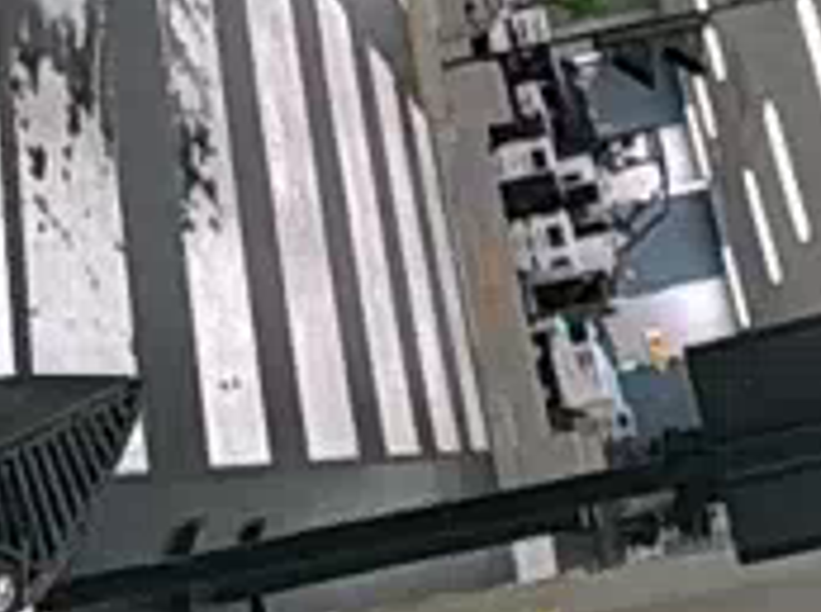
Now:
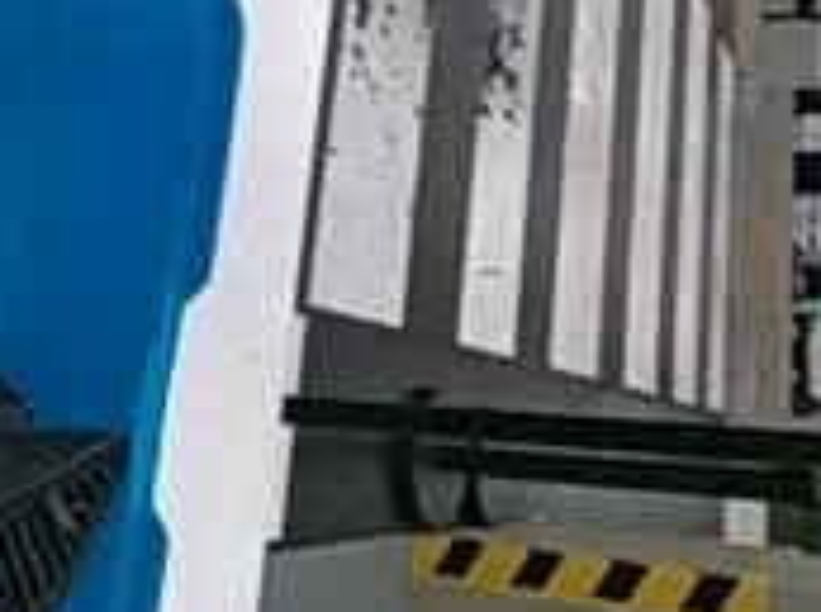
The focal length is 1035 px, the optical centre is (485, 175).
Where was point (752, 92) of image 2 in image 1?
[447, 138]
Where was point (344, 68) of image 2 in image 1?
[29, 225]
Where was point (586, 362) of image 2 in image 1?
[344, 442]
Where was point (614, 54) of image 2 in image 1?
[308, 135]
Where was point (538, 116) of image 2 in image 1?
[244, 216]
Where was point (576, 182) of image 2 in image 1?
[297, 270]
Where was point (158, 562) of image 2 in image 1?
out of view
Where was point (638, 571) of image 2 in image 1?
out of view
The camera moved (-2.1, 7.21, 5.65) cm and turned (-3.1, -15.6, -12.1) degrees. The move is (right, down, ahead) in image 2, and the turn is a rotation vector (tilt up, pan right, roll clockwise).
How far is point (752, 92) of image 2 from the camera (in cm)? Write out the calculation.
Match in image 1: (447, 138)
Lens distortion: small
Without the rotation = (447, 138) rotated by (3.1, 15.6, 12.1) degrees = (747, 103)
Disparity in y = 103 - 92 = 11 px
Pixels from centre = 103 - 175 = -72 px
Depth = (focal length × move down - pixels from centre × move ahead) / disparity = (1035 × 7.21 - (-72) × 5.65) / 11 = (7462.35 - (-406.8)) / 11 = 7869.15 / 11 = 715.4 cm
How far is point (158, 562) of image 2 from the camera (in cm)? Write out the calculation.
Match in image 1: out of view, so can't triangulate
Depth ≈ 35.9 cm
